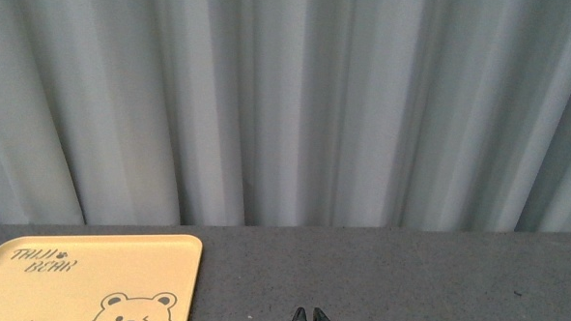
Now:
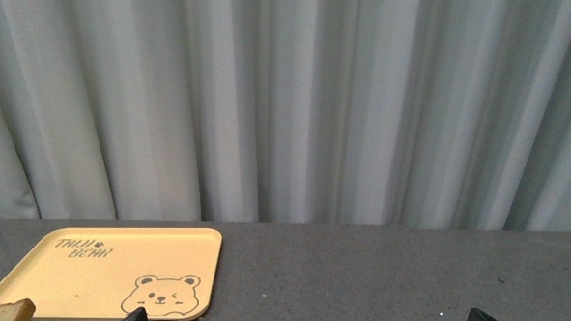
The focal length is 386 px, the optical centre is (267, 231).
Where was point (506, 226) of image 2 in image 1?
[519, 226]
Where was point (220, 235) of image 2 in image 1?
[200, 242]
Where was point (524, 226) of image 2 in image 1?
[537, 225]
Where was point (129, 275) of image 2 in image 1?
[95, 293]
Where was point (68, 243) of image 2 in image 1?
[26, 254]
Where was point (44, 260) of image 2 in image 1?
out of view
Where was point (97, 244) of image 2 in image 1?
[59, 254]
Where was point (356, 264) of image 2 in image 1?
[354, 275]
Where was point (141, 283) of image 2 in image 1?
[108, 304]
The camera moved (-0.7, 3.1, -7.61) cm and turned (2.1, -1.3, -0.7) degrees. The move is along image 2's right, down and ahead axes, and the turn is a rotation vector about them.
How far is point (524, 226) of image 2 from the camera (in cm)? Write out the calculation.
Match in image 1: (537, 225)
Lens distortion: small
Without the rotation = (537, 225) rotated by (-2.1, 1.3, 0.7) degrees = (550, 243)
Shift in x = 550 - 524 = 26 px
Pixels from centre = 550 - 267 = 283 px
Depth = (focal length * move right - pixels from centre * move ahead) / shift = (386 * (-0.7) - 283 * (-7.61)) / 26 = (-270.2 - (-2153.63)) / 26 = 1883.43 / 26 = 72.4 cm
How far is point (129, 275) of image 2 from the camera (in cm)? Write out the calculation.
Match in image 1: (95, 293)
Lens distortion: small
Without the rotation = (95, 293) rotated by (-2.1, 1.3, 0.7) degrees = (104, 305)
Shift in y = 305 - 275 = 30 px
Pixels from centre = 305 - 231 = 74 px
Depth = (focal length * move down - pixels from centre * move ahead) / shift = (386 * 3.1 - 74 * (-7.61)) / 30 = (1196.6 - (-563.14)) / 30 = 1759.74 / 30 = 58.7 cm
